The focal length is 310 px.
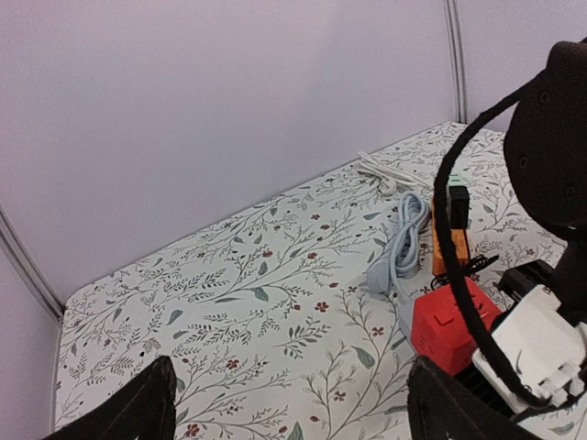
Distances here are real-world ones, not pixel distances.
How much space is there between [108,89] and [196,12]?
0.203 metres

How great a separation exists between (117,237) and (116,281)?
0.274 feet

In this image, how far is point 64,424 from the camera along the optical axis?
0.261m

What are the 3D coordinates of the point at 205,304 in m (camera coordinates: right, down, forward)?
(-0.120, 0.125, 0.419)

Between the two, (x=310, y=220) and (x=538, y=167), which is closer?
(x=538, y=167)

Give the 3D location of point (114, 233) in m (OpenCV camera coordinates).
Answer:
(-0.334, 0.033, 0.526)

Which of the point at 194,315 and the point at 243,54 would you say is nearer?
the point at 194,315

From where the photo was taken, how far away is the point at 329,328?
341mm

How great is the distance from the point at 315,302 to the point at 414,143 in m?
0.553

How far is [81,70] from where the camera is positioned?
399 millimetres

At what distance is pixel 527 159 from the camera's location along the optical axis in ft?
0.309

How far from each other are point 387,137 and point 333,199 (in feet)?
0.957

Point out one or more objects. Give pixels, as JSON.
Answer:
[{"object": "grey bundled cable", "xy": [404, 243]}, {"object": "thin white cable", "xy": [381, 172]}]

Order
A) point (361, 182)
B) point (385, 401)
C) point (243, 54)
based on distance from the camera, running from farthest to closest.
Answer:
point (361, 182) > point (243, 54) > point (385, 401)

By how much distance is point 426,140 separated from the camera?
0.752m

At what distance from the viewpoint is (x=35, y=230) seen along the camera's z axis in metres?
0.444

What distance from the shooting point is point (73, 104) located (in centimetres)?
41.4

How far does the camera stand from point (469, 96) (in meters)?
0.823
